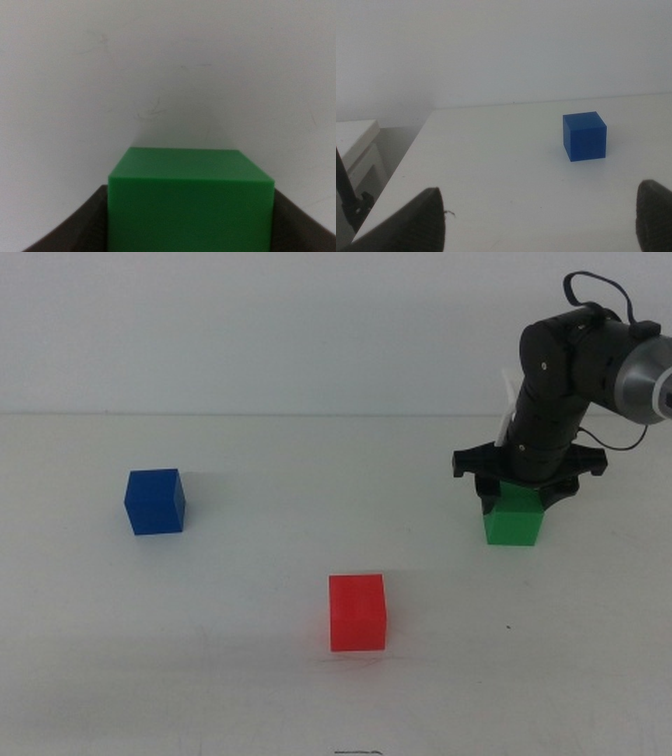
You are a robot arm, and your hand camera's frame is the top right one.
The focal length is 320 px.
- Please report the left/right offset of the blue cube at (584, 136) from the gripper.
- Right: 0.066 m
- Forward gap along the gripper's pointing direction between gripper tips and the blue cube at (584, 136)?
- 0.289 m
